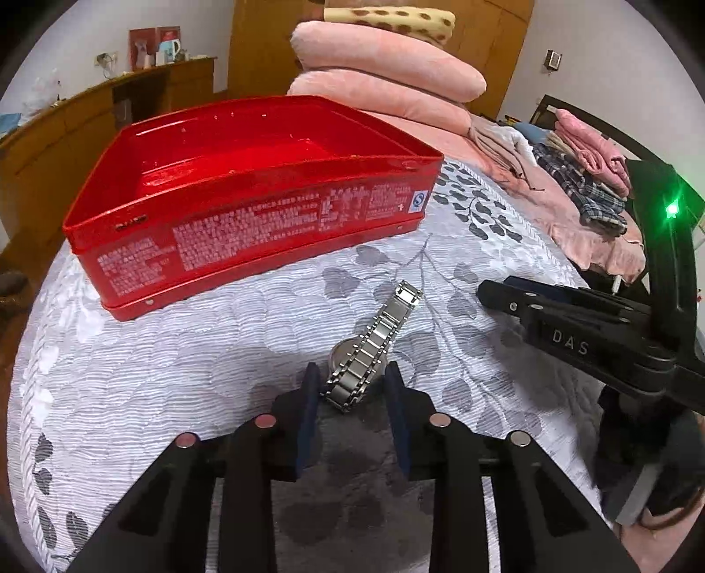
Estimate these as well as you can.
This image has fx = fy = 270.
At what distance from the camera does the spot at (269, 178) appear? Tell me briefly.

Roughly 11.4 centimetres.

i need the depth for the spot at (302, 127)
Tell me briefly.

30.0 centimetres from the camera.

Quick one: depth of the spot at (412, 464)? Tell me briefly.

Estimated at 6.2 centimetres.

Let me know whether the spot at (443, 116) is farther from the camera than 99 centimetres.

no

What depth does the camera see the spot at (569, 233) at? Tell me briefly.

Approximately 75.3 centimetres.

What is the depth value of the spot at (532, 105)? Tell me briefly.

The spot at (532, 105) sits about 180.1 centimetres away.

